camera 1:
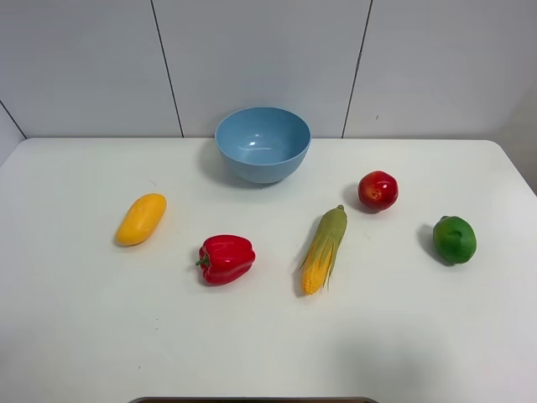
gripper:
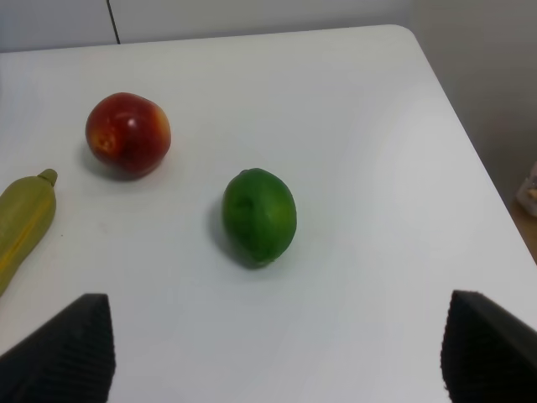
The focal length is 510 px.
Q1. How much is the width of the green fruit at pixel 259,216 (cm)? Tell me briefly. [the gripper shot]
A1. About 7.1 cm.

